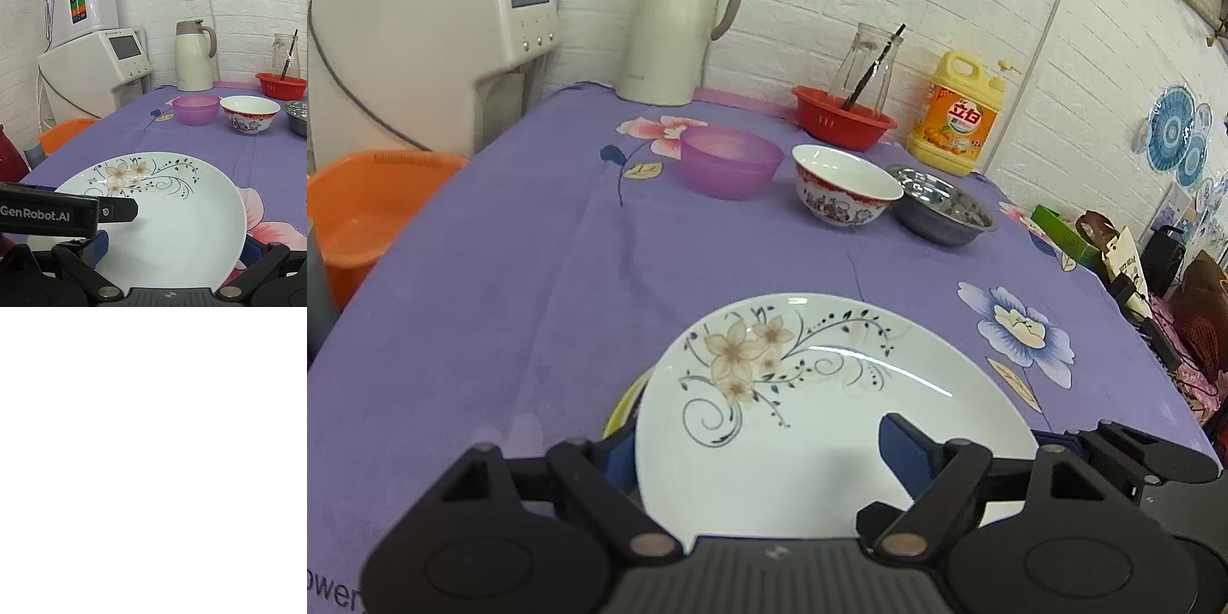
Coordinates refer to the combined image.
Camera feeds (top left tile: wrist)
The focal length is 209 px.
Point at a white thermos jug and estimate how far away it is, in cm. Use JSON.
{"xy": [194, 55], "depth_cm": 58.4}
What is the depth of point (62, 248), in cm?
7.9
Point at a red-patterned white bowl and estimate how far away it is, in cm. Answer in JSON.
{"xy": [251, 113], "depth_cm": 29.8}
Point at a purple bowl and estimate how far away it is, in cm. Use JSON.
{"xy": [196, 109], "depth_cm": 36.5}
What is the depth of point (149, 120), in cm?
44.8
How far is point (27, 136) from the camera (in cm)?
79.8
